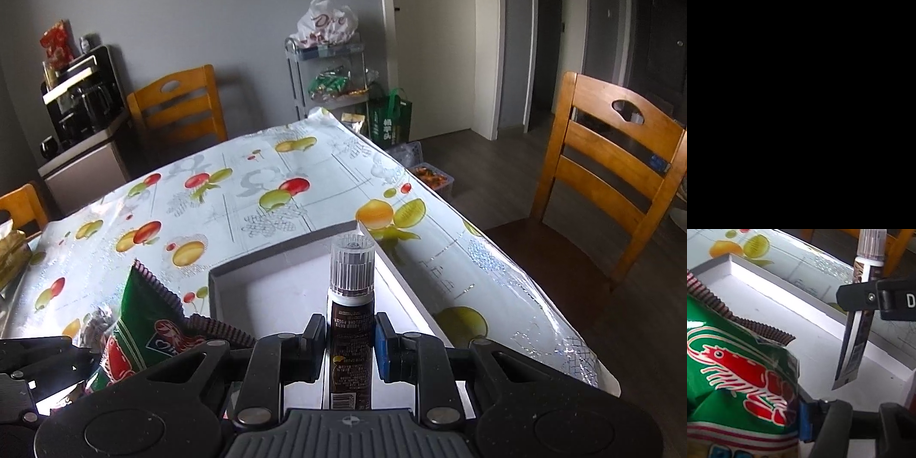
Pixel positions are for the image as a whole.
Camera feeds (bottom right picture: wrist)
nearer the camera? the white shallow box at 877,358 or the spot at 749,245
white shallow box at 877,358
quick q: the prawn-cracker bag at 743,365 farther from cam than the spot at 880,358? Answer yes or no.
No.
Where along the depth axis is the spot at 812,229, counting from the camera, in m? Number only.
1.045
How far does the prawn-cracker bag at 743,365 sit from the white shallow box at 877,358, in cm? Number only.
26.0
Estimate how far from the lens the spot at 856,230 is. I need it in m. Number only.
0.991
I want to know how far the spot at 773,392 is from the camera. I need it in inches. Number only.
4.4
